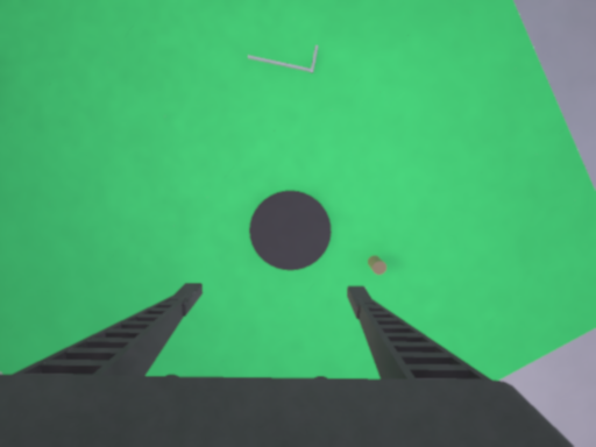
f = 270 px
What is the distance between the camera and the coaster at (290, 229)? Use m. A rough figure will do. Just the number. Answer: 0.32
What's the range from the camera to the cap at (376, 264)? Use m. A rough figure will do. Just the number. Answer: 0.31
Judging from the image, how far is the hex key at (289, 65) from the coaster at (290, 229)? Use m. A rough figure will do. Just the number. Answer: 0.18
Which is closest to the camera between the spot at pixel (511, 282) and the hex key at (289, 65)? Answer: hex key at (289, 65)
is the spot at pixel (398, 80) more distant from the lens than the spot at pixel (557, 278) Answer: Nope.
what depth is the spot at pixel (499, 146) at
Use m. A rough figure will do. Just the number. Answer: 0.31
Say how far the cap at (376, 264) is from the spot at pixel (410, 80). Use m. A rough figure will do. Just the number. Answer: 0.21
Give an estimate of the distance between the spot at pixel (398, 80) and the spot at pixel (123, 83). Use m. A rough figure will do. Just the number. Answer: 0.30
